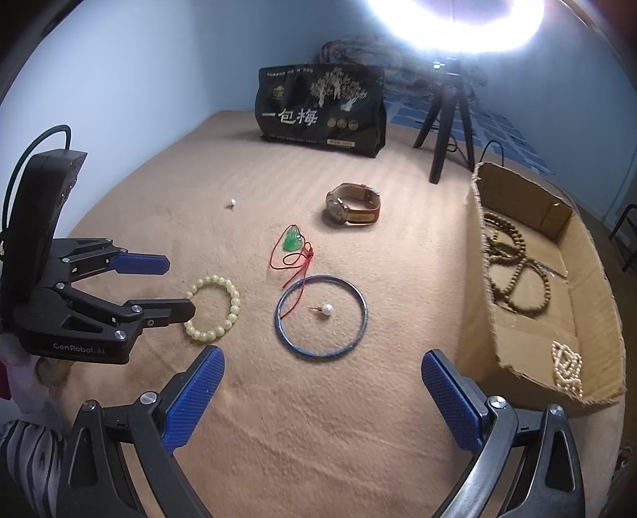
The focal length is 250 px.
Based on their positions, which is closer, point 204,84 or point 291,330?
point 291,330

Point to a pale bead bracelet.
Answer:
(215,308)

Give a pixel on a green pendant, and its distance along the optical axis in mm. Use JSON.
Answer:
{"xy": [293, 240], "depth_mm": 235}

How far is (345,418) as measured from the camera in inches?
5.49

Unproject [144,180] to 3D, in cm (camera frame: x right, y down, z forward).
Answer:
(-34.7, -18.9, 36.2)

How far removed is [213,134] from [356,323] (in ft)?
1.822

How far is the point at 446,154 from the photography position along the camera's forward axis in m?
0.376

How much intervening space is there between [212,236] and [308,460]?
231 millimetres

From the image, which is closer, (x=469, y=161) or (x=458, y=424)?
(x=458, y=424)

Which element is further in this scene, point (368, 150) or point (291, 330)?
point (368, 150)

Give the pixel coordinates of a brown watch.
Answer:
(352, 204)

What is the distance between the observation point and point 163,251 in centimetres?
23.9

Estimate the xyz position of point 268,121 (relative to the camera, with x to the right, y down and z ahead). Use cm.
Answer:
(-9.7, -28.6, 37.8)

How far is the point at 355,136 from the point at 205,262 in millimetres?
288

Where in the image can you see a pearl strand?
(567, 366)

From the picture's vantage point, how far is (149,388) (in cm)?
14.9

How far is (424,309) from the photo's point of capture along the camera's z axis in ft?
0.607

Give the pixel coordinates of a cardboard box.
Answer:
(529, 342)

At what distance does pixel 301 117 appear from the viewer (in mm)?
356

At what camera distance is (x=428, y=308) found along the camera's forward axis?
0.185 meters

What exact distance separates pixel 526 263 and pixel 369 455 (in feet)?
0.814

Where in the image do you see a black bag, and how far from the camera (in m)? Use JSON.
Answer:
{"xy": [322, 107], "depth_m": 0.333}

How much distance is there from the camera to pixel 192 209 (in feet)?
0.928
